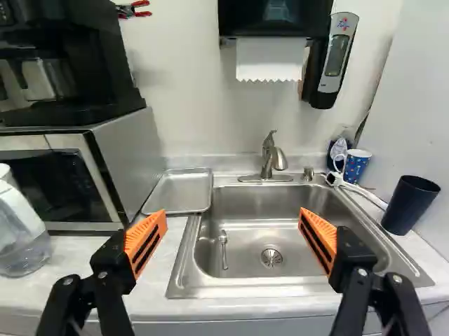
Query: The empty metal tray — depth?
(A) 72 cm (B) 36 cm (C) 9 cm (D) 18 cm
Result: (A) 72 cm
Query: Can you tell me whether the dark blue cup at pixel (410, 204) or the sink is closer to the camera?
(A) the sink (B) the dark blue cup
Result: (B) the dark blue cup
Query: Work out how long the smaller blue patterned cup at pixel (357, 166) is.
(A) 15 cm (B) 22 cm
Result: (A) 15 cm
